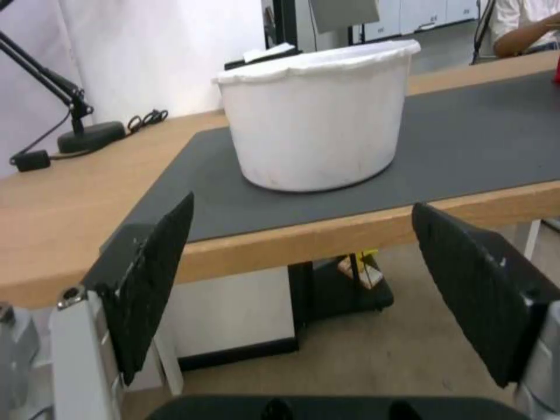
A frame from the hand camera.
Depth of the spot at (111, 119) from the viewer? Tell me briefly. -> Somewhere near 84.7 cm.
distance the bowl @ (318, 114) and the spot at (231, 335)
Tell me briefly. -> Looks like 101.4 cm.
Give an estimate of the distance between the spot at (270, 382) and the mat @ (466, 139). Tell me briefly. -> 96.7 cm
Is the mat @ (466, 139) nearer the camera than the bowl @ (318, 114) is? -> No
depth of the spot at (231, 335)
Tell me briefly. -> 114.4 cm, roughly.
